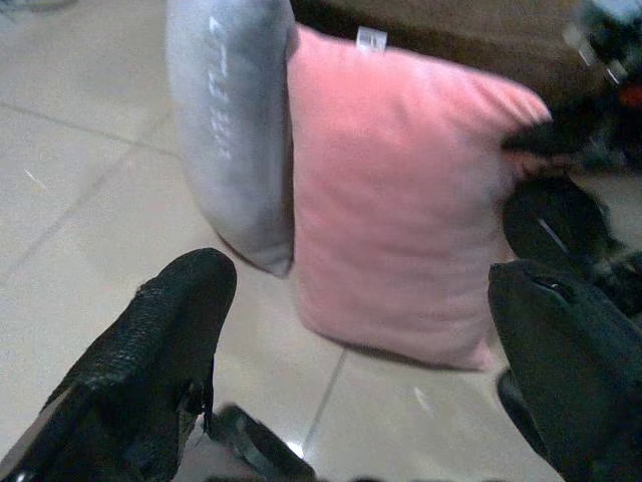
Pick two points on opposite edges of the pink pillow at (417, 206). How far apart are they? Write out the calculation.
Physical span ≈ 22.4 cm
Endpoints: (294, 178), (501, 226)
Apparent span = √((501 - 294)² + (226 - 178)²) = 212 px
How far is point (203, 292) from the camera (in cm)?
8.0
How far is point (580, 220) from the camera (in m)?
0.298
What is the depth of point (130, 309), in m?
0.068
